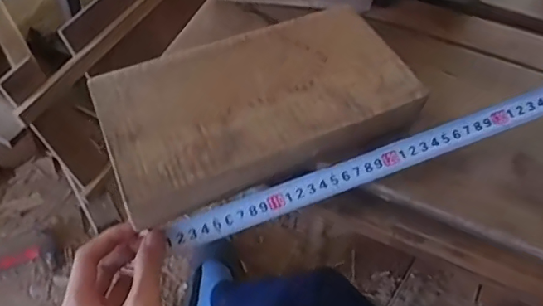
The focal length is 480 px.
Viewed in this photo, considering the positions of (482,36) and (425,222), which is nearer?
(425,222)

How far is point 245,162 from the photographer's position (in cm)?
36.0

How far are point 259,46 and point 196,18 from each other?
12.5 centimetres

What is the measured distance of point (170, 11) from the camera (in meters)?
1.516

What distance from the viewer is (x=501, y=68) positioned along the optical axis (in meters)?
0.509

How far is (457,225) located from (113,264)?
0.274 metres

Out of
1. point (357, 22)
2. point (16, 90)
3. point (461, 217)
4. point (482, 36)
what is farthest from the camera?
point (16, 90)

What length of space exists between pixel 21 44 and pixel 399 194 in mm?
1537

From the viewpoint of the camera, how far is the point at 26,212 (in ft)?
4.426

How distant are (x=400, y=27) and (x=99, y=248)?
1.233ft

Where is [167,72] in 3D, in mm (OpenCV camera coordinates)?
(-90, -69, 401)

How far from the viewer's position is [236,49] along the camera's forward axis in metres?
0.425

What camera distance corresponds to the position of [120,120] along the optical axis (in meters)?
0.366

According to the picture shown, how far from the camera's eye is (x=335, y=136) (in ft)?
1.277

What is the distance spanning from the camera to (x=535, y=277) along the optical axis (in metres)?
0.391

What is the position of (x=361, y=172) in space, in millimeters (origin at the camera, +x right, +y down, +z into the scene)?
(71, 14, 394)

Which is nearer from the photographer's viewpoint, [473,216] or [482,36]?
[473,216]

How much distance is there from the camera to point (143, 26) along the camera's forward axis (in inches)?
59.50

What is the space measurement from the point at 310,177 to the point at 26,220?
121.4cm

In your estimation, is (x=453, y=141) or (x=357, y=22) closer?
(x=453, y=141)

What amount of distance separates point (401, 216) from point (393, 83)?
0.112m

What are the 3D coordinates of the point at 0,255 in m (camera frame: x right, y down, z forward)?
(-0.747, 0.280, 1.296)

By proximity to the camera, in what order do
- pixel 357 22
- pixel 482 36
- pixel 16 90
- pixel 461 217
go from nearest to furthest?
pixel 461 217, pixel 357 22, pixel 482 36, pixel 16 90
